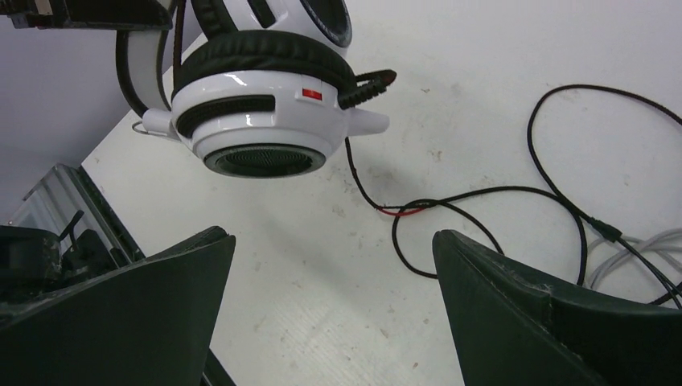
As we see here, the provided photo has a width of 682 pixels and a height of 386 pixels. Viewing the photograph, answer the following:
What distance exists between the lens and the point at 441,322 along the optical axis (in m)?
0.35

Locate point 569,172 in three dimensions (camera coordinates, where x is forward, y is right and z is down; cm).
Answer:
(36.1, 24.1, -2.1)

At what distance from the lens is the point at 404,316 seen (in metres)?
0.36

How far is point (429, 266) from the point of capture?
372 mm

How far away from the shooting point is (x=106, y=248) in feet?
1.73

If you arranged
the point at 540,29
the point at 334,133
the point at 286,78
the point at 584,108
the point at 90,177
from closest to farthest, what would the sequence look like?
the point at 286,78, the point at 334,133, the point at 584,108, the point at 540,29, the point at 90,177

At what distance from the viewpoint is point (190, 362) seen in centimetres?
10.9

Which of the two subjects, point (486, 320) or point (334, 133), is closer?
point (486, 320)

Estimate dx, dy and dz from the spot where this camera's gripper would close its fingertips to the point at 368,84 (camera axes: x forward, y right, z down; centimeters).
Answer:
(2.3, 1.8, -7.1)

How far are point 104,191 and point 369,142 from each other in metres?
0.46

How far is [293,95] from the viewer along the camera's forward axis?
160 millimetres

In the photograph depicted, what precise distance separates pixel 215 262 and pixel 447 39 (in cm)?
45.8

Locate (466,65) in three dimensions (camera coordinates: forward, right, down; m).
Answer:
(0.448, 0.164, -0.163)

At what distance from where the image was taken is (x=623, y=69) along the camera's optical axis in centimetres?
38.2

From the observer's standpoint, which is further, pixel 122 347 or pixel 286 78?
pixel 286 78

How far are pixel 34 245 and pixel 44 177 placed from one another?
0.32 metres

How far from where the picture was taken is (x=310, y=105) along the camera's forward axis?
6.48 inches

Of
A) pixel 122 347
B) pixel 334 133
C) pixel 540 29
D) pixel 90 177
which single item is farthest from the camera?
pixel 90 177

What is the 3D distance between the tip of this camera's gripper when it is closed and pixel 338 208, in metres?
0.28

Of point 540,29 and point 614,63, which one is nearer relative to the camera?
point 614,63

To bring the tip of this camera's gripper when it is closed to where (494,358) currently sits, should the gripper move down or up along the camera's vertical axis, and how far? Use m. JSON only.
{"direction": "down", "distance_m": 0.027}

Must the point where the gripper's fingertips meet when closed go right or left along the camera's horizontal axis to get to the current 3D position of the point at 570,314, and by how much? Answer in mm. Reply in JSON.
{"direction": "right", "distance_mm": 45}

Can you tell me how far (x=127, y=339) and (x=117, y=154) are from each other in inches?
25.14

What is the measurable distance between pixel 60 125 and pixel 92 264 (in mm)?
288

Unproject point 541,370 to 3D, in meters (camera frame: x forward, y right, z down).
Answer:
(0.072, 0.043, 0.037)

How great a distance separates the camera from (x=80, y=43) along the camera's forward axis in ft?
1.86

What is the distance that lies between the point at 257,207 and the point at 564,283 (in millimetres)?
419
